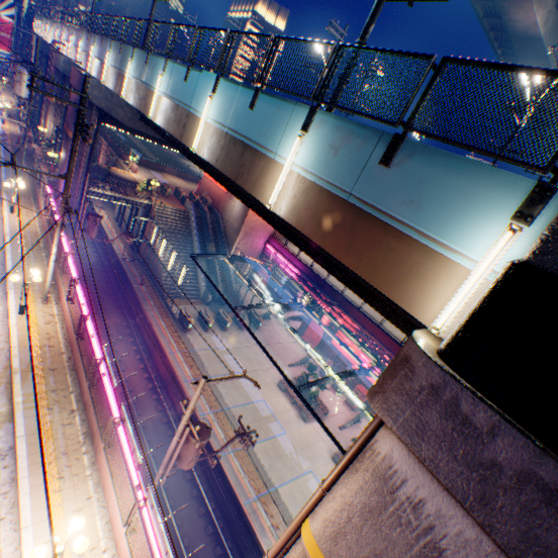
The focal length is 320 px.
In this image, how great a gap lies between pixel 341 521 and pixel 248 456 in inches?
638

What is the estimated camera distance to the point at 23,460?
921 centimetres

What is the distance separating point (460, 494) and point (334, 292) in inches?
1116

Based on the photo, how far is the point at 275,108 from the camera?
28.3 ft

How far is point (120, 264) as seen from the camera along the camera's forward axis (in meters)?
33.8

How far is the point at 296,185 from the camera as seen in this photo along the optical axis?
7.89 metres

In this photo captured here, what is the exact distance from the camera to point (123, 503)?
8.48 meters

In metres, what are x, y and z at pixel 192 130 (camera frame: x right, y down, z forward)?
(-3.17, -5.40, 11.96)

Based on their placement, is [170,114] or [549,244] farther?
[170,114]

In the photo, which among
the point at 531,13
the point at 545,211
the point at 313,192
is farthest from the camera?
the point at 531,13

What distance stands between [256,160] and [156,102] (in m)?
8.53

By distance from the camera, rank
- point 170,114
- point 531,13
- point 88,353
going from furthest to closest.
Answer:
point 531,13
point 170,114
point 88,353

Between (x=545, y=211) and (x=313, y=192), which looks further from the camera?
(x=313, y=192)

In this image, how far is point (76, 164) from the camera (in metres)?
25.2

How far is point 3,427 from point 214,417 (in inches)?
510

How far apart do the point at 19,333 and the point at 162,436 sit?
10.7 meters

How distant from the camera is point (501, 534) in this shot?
3787mm

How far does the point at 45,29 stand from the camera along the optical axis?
4519 cm

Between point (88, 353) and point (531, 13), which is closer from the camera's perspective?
point (88, 353)

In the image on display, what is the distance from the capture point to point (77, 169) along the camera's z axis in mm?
25744

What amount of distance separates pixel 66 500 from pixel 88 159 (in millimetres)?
25002

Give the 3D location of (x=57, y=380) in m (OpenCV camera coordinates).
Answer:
(-8.36, 3.82, 11.89)

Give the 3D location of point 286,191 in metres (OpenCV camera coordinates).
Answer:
(0.18, -2.17, 8.12)
